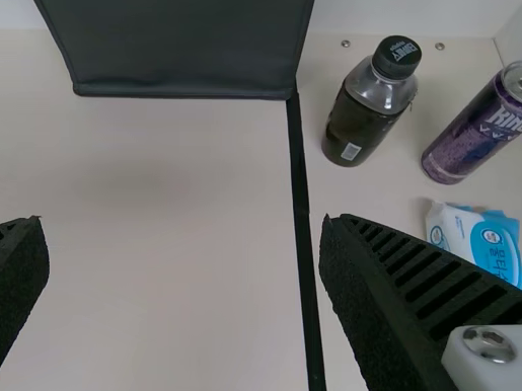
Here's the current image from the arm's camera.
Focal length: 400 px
For a person standing opposite the camera and facing it, which side of the bottle at pixel x=379, y=89 is the black strip at pixel x=296, y=141 on from their point of view, right or left?
right
If the purple can at pixel x=501, y=112 were slid straight toward the black strip at pixel x=296, y=141, would it move right or left across the image?
left
If a robot used the purple can at pixel x=501, y=112's position as its estimate of where the bottle at pixel x=379, y=89 is, which way would that estimate be off in the image, right or left?
right
